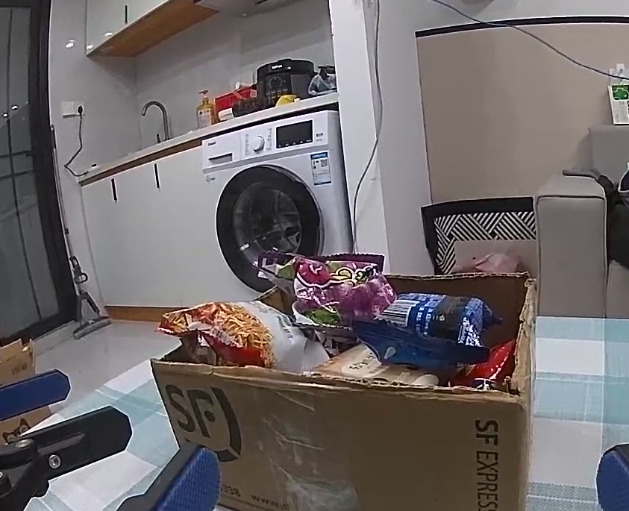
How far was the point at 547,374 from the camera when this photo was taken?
362 millimetres

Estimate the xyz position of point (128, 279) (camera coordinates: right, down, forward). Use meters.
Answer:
(-1.224, 0.118, 2.825)

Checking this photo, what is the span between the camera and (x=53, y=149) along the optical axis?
2781mm

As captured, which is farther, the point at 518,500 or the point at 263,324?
the point at 263,324

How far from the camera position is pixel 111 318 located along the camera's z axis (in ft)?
9.824

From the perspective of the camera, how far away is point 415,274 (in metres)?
2.074

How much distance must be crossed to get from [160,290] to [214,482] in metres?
2.725

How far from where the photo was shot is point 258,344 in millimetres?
236

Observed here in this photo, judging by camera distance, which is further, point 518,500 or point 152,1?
point 152,1

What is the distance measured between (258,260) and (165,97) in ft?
6.681

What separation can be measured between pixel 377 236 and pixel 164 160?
1.345 m

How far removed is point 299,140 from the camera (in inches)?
71.89

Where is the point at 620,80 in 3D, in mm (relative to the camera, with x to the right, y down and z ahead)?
(1403, -920, 1740)

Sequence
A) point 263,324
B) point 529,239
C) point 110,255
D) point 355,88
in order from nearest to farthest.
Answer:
point 263,324 < point 355,88 < point 529,239 < point 110,255

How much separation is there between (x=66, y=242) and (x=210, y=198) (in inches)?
54.13

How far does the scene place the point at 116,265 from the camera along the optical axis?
2876 millimetres

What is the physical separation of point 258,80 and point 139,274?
135.8 cm

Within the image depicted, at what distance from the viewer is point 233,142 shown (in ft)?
6.637

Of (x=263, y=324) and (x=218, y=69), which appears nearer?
(x=263, y=324)

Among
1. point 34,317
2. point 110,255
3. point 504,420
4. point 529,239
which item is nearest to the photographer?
point 504,420

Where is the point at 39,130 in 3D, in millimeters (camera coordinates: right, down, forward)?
(-1935, -913, 2673)

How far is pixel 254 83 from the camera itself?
111.54 inches

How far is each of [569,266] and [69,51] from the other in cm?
353.8
